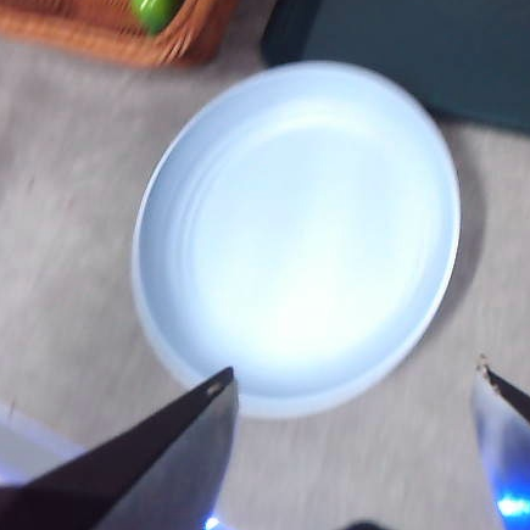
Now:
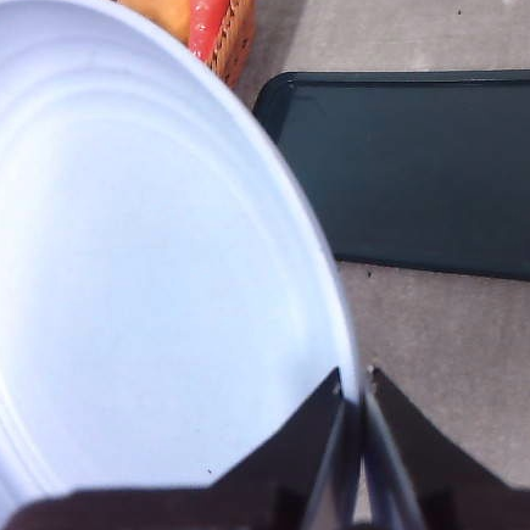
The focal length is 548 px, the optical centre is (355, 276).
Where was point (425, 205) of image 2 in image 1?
[516, 48]
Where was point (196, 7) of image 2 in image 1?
out of view
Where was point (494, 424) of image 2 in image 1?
out of view
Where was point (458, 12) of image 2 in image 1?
out of view
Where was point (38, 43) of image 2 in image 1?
out of view
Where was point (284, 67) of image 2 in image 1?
out of view
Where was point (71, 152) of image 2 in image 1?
out of view
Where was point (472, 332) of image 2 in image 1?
out of view
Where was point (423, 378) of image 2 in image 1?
[483, 259]
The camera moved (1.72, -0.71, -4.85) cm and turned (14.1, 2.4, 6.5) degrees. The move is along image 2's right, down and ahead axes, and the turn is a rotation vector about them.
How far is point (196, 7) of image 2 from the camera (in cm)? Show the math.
Match in image 1: out of view, so can't triangulate
Estimated depth ~ 44.9 cm
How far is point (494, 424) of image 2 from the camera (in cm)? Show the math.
Match in image 1: out of view, so can't triangulate
Estimated depth ~ 32.3 cm
